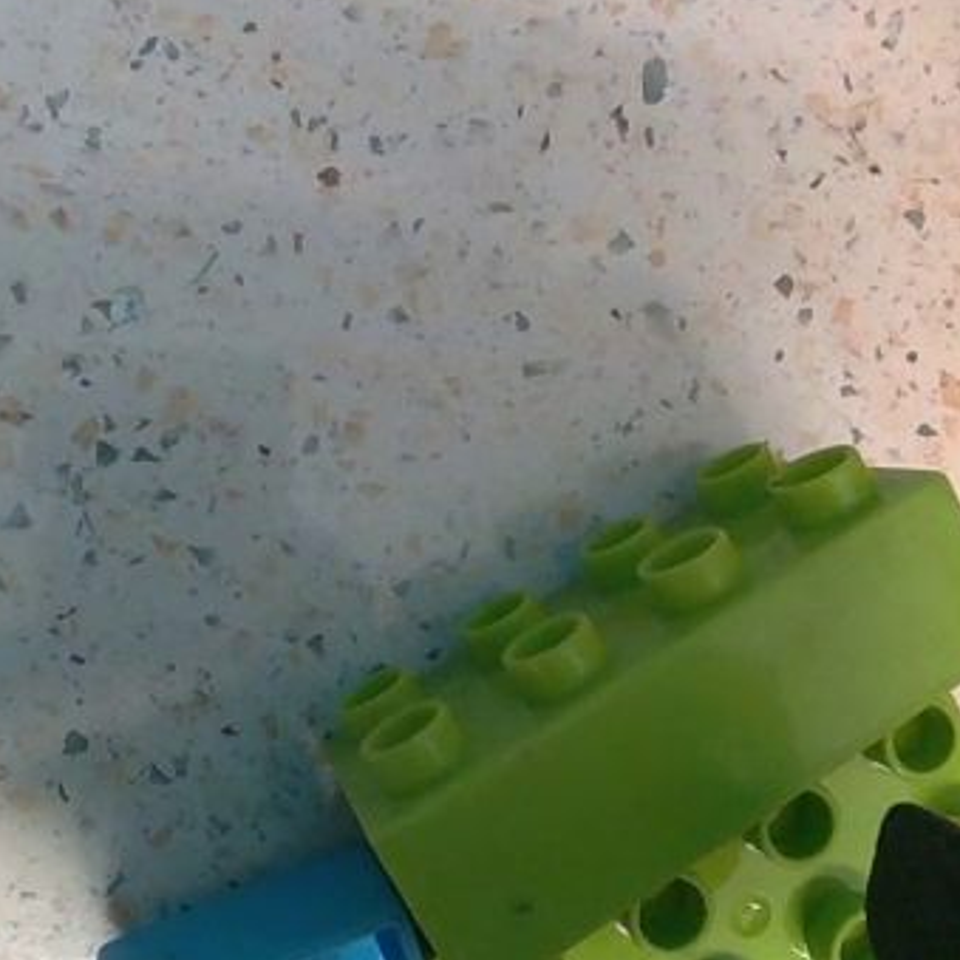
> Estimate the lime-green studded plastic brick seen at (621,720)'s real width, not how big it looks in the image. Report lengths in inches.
Roughly 1.3 in.
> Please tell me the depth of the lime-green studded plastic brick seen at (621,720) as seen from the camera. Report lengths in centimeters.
I'd say 9.9 cm.
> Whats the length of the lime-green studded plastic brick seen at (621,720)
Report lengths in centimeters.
My estimate is 6.3 cm.
